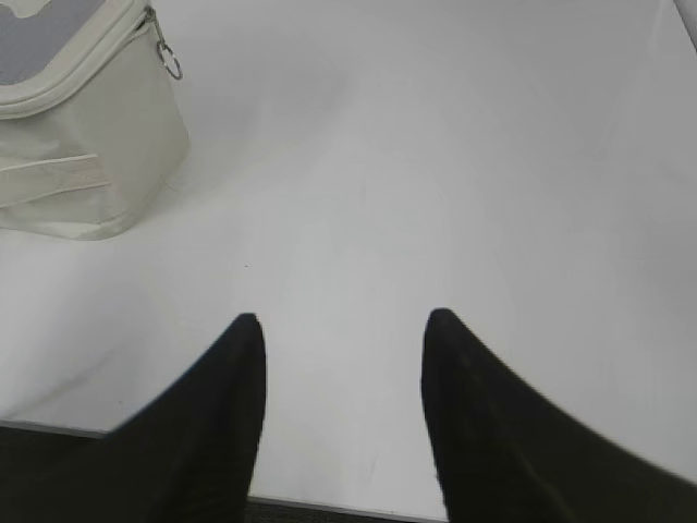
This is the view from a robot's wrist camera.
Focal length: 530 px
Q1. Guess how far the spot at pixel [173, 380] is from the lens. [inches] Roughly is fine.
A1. about 14 in

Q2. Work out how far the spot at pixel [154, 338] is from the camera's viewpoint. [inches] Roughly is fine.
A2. about 15 in

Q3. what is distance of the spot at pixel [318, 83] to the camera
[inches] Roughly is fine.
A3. about 21 in

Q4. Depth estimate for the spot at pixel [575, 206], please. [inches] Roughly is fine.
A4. about 17 in

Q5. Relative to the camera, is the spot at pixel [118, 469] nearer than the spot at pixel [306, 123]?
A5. yes

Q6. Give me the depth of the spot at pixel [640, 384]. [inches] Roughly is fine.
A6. about 14 in

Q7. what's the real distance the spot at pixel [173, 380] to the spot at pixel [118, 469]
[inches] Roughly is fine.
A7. about 12 in

